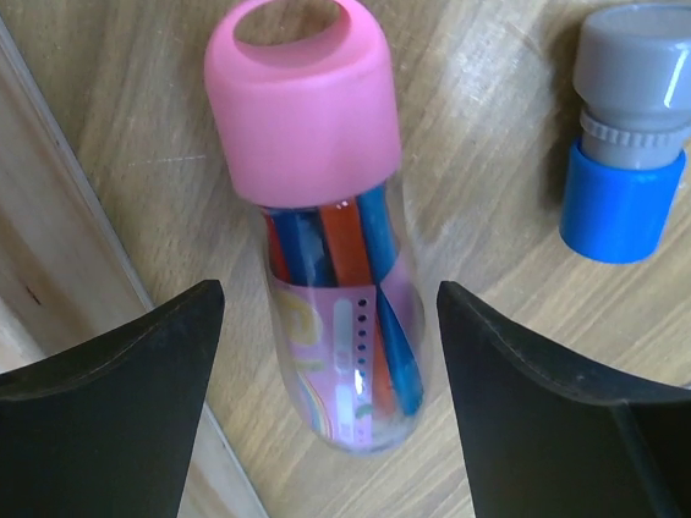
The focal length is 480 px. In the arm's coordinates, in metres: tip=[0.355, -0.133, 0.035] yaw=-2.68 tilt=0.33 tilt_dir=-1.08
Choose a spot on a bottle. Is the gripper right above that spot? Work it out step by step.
Bottle: pixel (303, 109)
Spot straight below the gripper: (328, 290)
Error right in the image: about -0.001 m
Error up in the image: about 0.064 m
Image right, in the arm's axes = (cos(yaw), sin(yaw)) = (cos(-2.68), sin(-2.68)) = (-0.895, -0.445)
Image up, in the arm's axes = (-sin(yaw), cos(yaw)) = (0.445, -0.895)
Move = error right * image right + error up * image up = -0.001 * (-0.895, -0.445) + 0.064 * (0.445, -0.895) = (0.029, -0.057) m
Goal = tip + move = (0.355, -0.133) + (0.029, -0.057) = (0.384, -0.190) m
Length of the move = sqrt(0.029^2 + (-0.057)^2) = 0.064 m
Lined up (within 0.02 m)? 0.064 >= 0.02, so no
